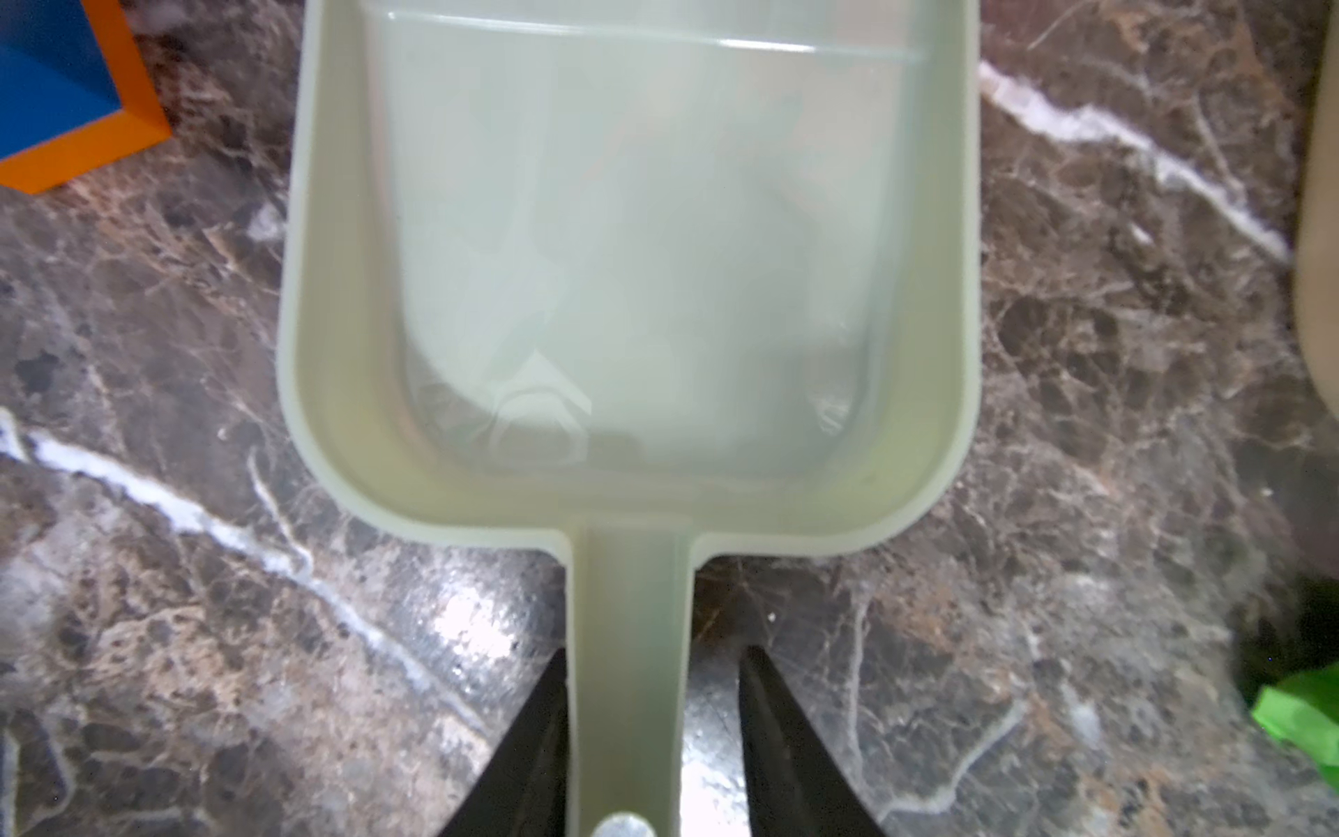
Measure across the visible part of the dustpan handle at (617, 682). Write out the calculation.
Physical size ≈ 1.9 cm
Opposite edges: (568, 682), (684, 684)
Size in the image = √((684 − 568)² + (684 − 682)²) = 116 px
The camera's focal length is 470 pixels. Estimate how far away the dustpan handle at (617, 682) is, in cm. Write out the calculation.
Depth = focal length × physical size / size in the image = 470 × 1.9 / 116 = 7.7 cm
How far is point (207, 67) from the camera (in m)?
0.100
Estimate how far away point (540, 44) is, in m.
0.101
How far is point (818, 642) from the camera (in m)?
0.106
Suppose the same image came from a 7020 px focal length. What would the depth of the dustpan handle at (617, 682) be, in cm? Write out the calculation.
Depth = focal length × physical size / size in the image = 7020 × 1.9 / 116 = 115.0 cm
